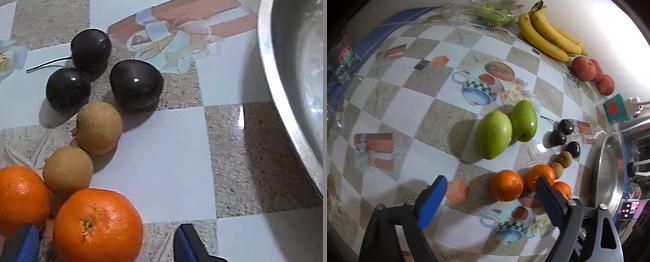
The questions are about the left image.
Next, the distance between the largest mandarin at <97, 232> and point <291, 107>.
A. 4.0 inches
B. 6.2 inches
A.
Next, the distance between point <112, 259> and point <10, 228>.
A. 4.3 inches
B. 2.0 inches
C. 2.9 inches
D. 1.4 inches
B.
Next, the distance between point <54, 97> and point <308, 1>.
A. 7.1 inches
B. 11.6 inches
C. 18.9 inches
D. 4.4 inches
A.
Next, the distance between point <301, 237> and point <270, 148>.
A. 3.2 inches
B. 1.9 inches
B.
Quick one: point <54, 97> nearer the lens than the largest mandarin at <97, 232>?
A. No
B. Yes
A.
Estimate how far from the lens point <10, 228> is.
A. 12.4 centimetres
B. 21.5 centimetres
A.
